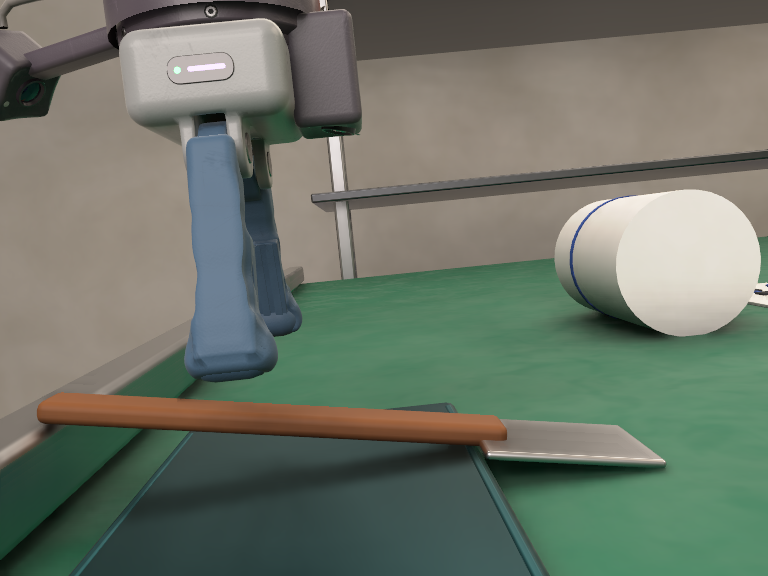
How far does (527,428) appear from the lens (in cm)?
26.0

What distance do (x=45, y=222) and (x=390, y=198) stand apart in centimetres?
164.6

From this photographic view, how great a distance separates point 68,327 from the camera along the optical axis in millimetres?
2589

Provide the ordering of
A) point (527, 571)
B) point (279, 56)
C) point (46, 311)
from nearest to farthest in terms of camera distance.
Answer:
point (527, 571) < point (279, 56) < point (46, 311)

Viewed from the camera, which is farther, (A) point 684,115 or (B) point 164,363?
(A) point 684,115

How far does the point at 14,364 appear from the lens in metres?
2.592

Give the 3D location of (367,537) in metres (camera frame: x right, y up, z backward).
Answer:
(-0.004, -0.065, -0.184)

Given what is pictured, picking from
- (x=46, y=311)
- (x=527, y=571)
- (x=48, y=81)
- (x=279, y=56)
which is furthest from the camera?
(x=46, y=311)

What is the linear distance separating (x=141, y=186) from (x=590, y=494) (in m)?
2.561

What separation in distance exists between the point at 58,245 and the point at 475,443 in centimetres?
262.8

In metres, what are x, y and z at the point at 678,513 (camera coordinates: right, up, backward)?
(0.083, -0.063, -0.198)

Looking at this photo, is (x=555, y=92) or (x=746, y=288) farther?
(x=555, y=92)

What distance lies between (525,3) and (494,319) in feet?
3.825

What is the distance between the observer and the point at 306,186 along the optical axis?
258.3 cm

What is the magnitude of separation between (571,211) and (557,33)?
0.903 m

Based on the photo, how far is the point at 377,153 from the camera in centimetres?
258.3

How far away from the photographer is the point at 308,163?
2576 mm

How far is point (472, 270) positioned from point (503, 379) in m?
0.874

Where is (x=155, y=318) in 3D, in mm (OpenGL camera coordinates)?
(-840, -112, -2599)

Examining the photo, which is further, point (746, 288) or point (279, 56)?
point (746, 288)

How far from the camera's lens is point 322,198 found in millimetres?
1340

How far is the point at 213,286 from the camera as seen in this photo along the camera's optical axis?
7.72 inches

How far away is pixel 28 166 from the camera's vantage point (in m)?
2.539
